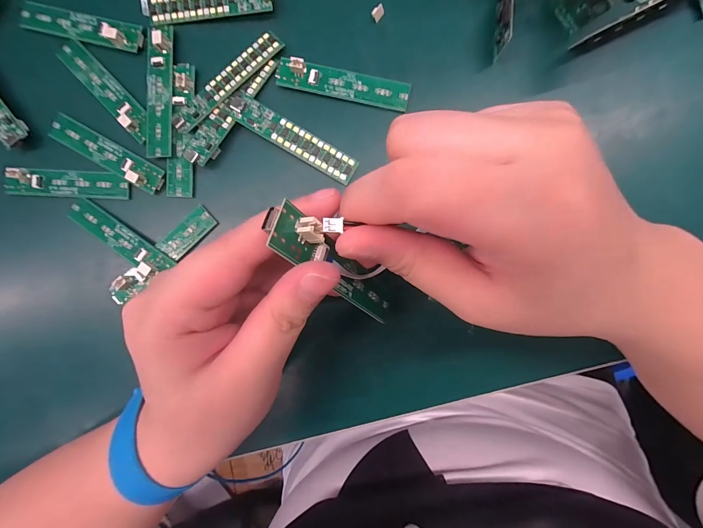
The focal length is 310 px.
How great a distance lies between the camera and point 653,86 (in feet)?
0.626

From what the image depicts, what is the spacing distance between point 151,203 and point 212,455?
0.159m

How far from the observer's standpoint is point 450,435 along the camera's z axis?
244mm

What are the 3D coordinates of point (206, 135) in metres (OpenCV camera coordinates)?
(-0.091, -0.081, 0.197)

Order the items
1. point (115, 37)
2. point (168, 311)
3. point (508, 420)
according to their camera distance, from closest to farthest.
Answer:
1. point (168, 311)
2. point (115, 37)
3. point (508, 420)

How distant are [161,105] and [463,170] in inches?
8.11

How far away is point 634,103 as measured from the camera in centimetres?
19.1

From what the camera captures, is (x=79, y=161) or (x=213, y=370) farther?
(x=79, y=161)

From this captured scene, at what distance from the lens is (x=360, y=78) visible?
197mm

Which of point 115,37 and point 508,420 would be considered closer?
point 115,37

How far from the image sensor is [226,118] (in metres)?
0.198

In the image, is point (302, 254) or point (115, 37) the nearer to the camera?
point (302, 254)

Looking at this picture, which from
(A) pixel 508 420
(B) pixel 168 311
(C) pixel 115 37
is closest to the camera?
(B) pixel 168 311

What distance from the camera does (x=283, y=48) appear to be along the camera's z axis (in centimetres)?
19.8

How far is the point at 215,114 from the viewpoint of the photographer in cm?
19.7

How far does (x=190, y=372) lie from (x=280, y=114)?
159 mm

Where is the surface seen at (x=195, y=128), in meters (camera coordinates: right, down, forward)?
(-0.098, -0.085, 0.197)

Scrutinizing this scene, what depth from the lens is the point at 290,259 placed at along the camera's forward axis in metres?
0.103

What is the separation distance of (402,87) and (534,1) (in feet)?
0.302

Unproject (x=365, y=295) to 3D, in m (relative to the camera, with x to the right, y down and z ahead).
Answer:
(0.007, 0.014, 0.145)

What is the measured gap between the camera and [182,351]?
0.344ft
